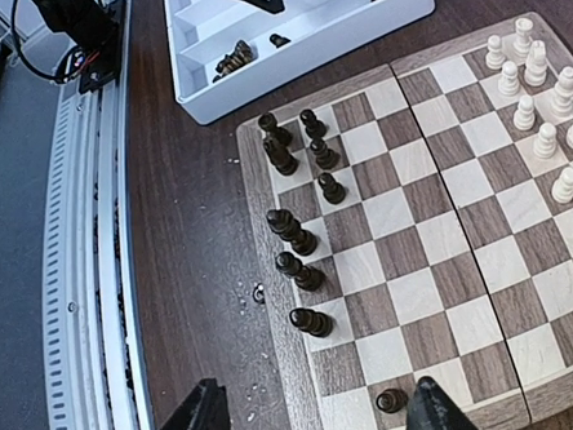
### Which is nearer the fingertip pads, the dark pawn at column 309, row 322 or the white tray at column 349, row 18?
the dark pawn

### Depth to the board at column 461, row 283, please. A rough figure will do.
10 inches

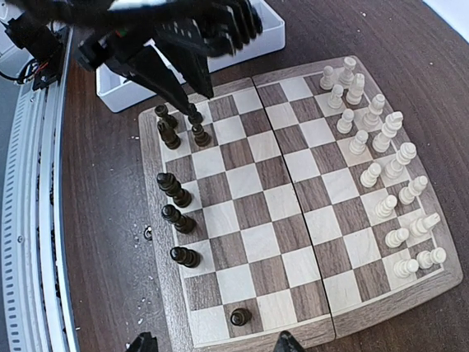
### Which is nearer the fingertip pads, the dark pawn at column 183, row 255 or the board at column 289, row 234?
the dark pawn

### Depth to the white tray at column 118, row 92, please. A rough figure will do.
13 inches

